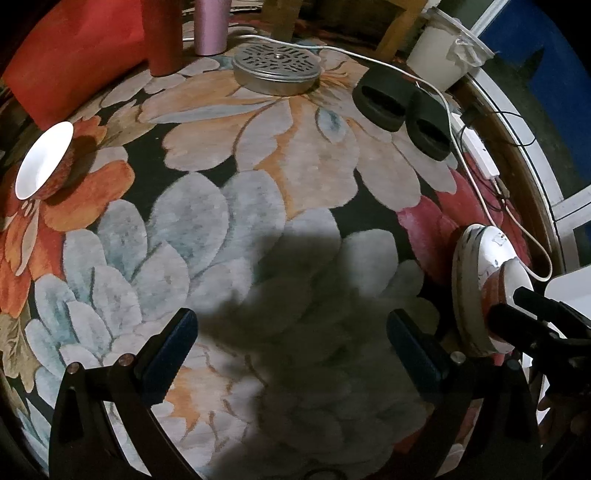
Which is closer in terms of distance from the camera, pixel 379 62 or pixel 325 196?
pixel 325 196

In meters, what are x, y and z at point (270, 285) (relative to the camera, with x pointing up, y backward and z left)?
(-0.036, -0.201, 0.022)

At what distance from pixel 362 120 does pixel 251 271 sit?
280 mm

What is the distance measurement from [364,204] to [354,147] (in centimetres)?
8.7

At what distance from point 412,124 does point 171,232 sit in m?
0.39

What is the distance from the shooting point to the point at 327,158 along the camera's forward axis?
25.9 cm

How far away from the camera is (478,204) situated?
0.33 m

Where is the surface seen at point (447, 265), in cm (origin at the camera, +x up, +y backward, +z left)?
(-2.6, -26.1, -21.0)

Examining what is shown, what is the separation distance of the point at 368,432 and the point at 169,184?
0.34m

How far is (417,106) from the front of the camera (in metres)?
0.30

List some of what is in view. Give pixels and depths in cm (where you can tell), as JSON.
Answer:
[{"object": "small bowl", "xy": [42, 160]}, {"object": "round metal tin", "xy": [276, 68], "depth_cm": 24.6}, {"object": "flowered rug", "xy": [258, 206], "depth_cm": 22.0}]

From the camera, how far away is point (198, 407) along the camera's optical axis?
15.2cm

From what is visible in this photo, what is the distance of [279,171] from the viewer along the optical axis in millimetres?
238

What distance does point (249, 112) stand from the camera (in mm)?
255

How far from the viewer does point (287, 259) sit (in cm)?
21.2

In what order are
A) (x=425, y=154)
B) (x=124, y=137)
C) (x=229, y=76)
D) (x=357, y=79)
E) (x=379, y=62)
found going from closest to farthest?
(x=124, y=137) < (x=229, y=76) < (x=425, y=154) < (x=357, y=79) < (x=379, y=62)

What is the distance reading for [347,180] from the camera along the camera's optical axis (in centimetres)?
25.6

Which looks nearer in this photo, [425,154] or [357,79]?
[425,154]
